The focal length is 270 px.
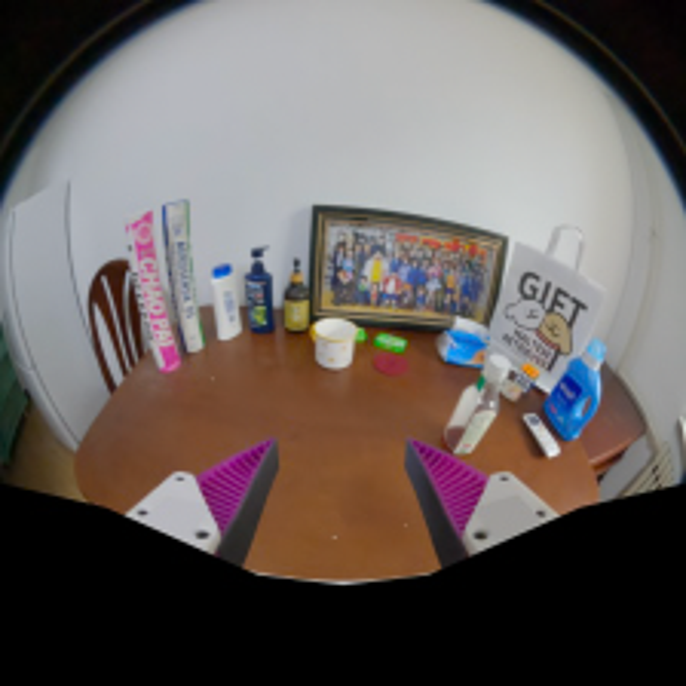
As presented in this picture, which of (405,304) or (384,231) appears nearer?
(384,231)

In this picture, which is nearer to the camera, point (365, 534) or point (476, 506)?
point (476, 506)

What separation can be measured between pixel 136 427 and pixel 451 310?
898 millimetres

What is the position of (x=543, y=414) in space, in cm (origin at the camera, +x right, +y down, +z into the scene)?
(50.7, 18.7, 52.0)

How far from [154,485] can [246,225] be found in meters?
0.72

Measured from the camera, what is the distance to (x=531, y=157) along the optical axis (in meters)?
0.56

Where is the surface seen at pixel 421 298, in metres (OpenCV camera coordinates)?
(0.228, -0.128, 0.770)

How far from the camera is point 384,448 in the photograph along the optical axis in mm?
447

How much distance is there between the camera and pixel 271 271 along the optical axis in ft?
2.59

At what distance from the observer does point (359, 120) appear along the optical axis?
55.8 centimetres

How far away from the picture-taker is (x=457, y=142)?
577 millimetres

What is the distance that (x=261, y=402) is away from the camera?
20.21 inches

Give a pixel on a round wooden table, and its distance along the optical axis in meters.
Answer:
[323, 430], 0.472 meters

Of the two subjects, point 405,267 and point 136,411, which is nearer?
point 136,411

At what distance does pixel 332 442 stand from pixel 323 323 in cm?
29.0

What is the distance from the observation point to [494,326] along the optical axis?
69.6cm

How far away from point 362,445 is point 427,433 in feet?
0.43

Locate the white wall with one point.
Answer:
(369, 124)

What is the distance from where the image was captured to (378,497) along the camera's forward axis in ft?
1.19
